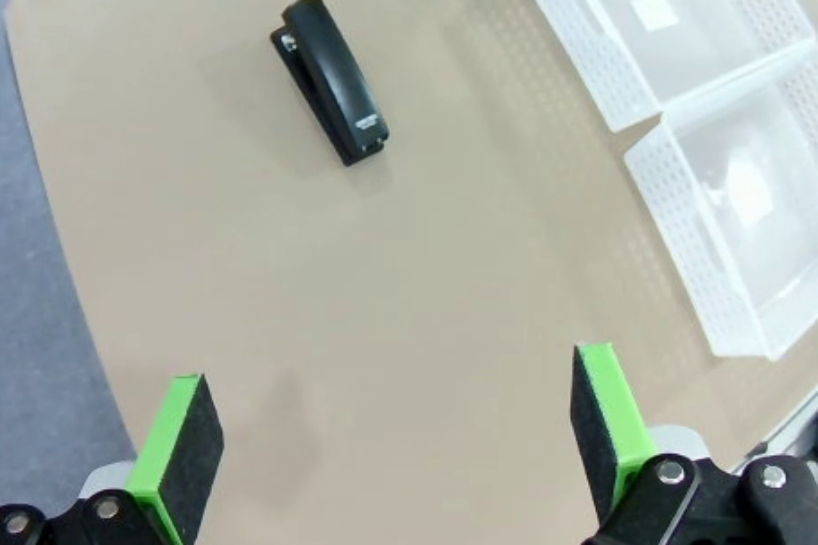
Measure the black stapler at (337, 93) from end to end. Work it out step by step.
Actual size: about 11.7 cm
Endpoints: (289, 7), (372, 154)
Apparent size = sqrt((372 - 289)^2 + (154 - 7)^2) = 169 px
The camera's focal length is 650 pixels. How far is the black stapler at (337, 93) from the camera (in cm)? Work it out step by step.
Distance = focal length * actual size / apparent size = 650 * 11.7 / 169 = 45.0 cm
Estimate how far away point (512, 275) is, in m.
0.47
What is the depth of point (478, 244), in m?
0.47
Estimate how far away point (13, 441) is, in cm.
115.9
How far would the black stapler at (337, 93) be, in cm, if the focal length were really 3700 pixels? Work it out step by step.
Distance = focal length * actual size / apparent size = 3700 * 11.7 / 169 = 256.2 cm
